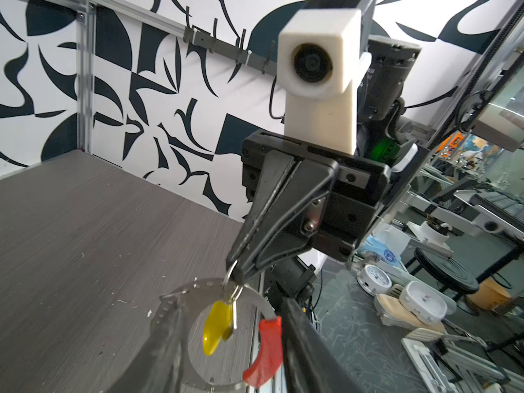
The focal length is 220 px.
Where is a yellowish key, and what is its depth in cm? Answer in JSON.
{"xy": [218, 327], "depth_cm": 11.3}
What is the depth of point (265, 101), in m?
0.649
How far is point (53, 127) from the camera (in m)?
0.688
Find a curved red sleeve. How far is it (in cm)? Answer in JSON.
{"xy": [264, 350], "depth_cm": 9.7}
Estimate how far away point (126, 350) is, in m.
0.362
